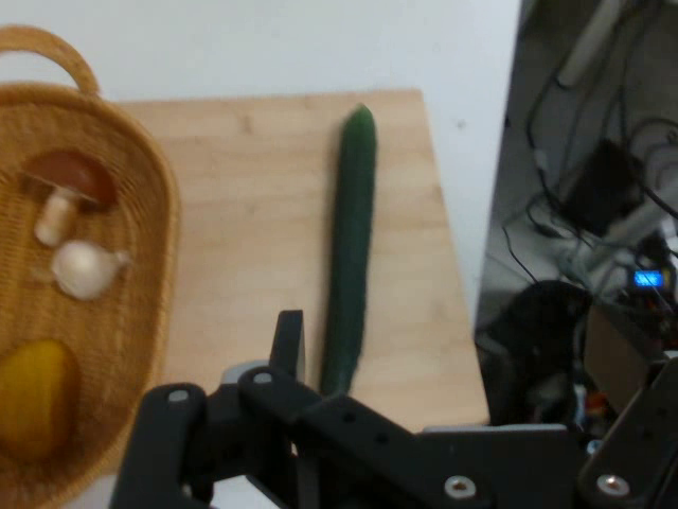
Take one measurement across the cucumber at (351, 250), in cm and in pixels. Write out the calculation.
Physical size ~ 3.3 cm
Edges: (332, 249), (368, 252)
Size in the image = sqrt((368 - 332)**2 + (252 - 249)**2) = 36 px
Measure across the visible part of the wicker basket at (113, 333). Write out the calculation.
Physical size ~ 32.8 cm
Edges: (89, 68), (89, 483)
Size in the image = 483 - 68 = 415 px
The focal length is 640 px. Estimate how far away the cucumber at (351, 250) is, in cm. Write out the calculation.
Depth = focal length * physical size / size in the image = 640 * 3.3 / 36 = 58.7 cm
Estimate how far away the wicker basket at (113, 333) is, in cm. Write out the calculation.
Depth = focal length * physical size / size in the image = 640 * 32.8 / 415 = 50.6 cm
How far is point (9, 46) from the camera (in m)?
0.522
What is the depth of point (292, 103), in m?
0.663
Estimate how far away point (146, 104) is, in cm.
64.2
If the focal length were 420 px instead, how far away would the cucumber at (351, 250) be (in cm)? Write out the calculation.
Depth = focal length * physical size / size in the image = 420 * 3.3 / 36 = 38.5 cm
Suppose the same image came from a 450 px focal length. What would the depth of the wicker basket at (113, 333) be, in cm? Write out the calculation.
Depth = focal length * physical size / size in the image = 450 * 32.8 / 415 = 35.6 cm
